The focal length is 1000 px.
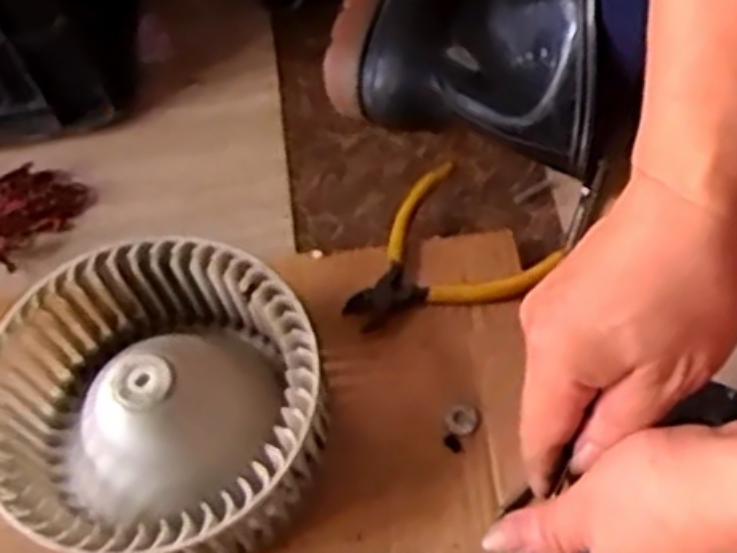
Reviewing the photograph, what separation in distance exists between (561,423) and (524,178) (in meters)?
0.245

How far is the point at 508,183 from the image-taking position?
586 mm

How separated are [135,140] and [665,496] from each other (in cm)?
42.9

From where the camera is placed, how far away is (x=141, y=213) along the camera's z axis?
615 millimetres

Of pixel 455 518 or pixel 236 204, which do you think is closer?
pixel 455 518

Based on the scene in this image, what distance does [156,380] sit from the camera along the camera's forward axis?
0.439 m

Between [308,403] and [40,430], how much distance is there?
142mm

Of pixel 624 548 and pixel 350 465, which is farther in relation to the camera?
pixel 350 465

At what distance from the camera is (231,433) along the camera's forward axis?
0.447m

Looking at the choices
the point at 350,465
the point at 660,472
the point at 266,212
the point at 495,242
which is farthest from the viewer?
the point at 266,212

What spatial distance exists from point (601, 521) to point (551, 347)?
0.066 meters

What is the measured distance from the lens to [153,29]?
0.708 meters

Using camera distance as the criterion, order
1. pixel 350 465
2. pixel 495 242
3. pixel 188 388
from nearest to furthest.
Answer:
pixel 188 388
pixel 350 465
pixel 495 242

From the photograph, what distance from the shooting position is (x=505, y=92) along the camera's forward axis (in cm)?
55.4

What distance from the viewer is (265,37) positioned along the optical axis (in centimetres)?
68.9

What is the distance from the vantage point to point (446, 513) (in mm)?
467

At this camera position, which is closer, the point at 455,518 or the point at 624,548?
the point at 624,548

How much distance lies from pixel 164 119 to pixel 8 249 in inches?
4.86

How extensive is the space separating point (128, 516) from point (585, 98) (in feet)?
1.025

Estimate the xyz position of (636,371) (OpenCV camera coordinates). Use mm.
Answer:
(97, 34, 351)

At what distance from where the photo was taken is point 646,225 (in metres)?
0.356

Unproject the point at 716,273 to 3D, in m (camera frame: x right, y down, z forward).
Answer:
(0.123, -0.001, 0.341)

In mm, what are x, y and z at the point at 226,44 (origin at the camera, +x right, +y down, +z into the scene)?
(-93, -156, 691)
